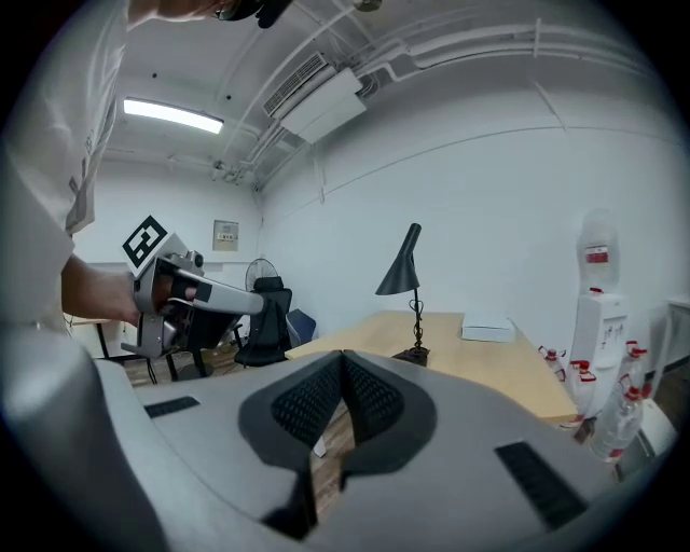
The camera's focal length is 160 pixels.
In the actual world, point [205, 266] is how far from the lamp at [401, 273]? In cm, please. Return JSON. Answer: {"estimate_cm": 310}
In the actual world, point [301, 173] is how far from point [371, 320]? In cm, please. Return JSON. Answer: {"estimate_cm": 236}
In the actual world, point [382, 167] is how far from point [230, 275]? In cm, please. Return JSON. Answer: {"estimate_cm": 293}
